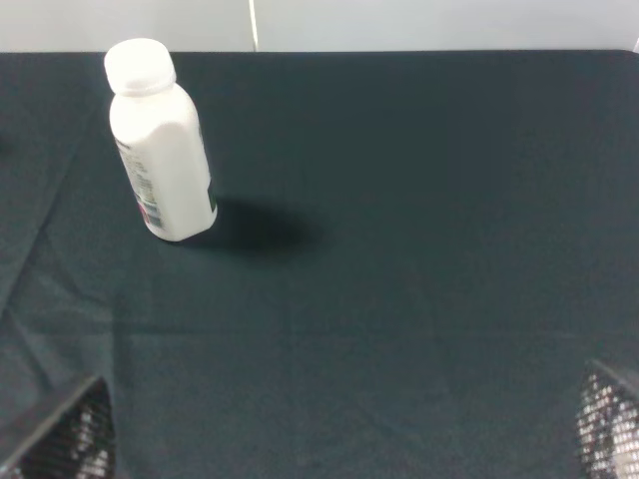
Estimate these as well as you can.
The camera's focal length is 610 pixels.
How far is point x=256, y=170 from where the picture was taken?
0.542 meters, roughly.
How far is point x=479, y=441 from where the picture was taken?
0.376 meters, roughly.
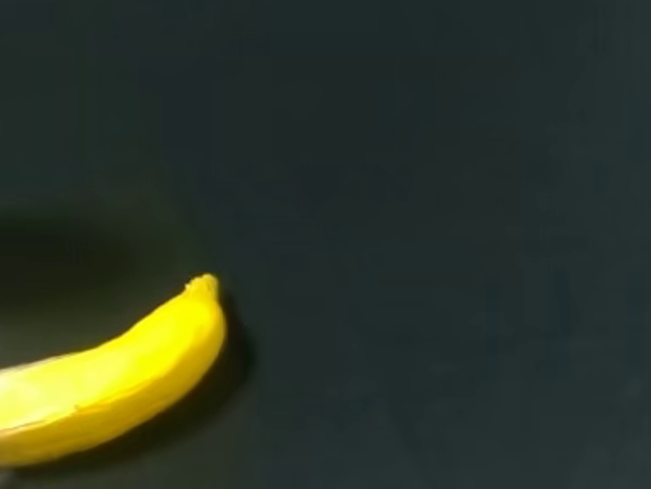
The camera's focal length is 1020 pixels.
How far is point x=284, y=4 from where the picture was taken?
0.612 meters, roughly.
How far is point x=24, y=289 from where the picture was taken?
0.469 meters, roughly.
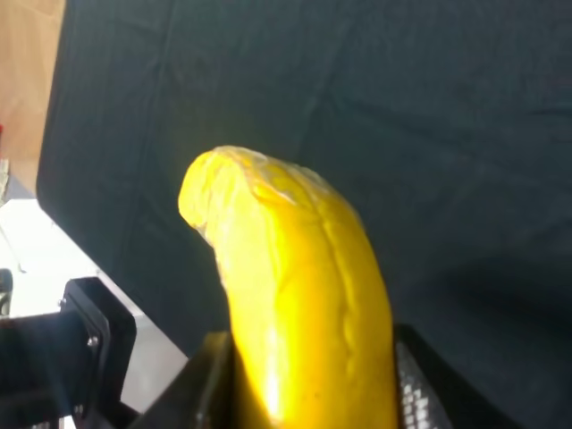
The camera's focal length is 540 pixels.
How far is point x=222, y=123 from where the picture was taken?
0.434 meters, roughly.
How far is point x=10, y=247 from where the picture was taken?
1.345 meters, roughly.
